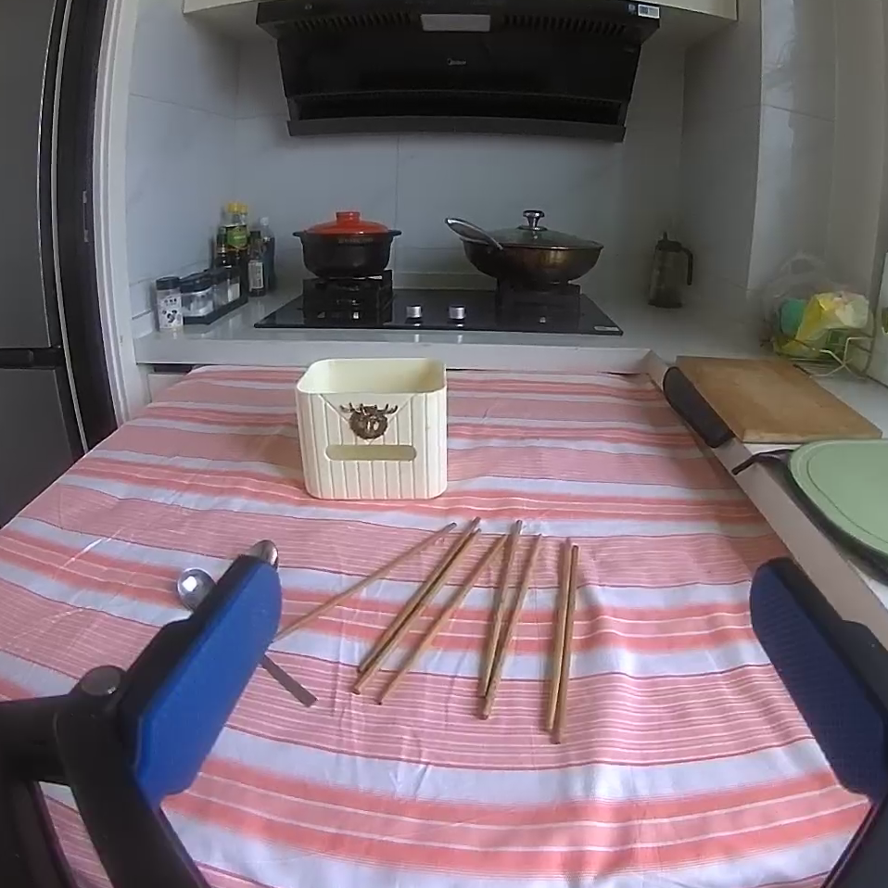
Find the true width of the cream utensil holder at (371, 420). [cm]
About 15.8 centimeters.
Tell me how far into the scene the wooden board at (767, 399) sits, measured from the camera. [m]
About 0.748 meters.
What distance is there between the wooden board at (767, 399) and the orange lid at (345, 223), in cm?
About 94.7 centimeters.
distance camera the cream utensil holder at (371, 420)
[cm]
About 57.5 centimeters.
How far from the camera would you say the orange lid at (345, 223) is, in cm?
About 120.5 centimeters.
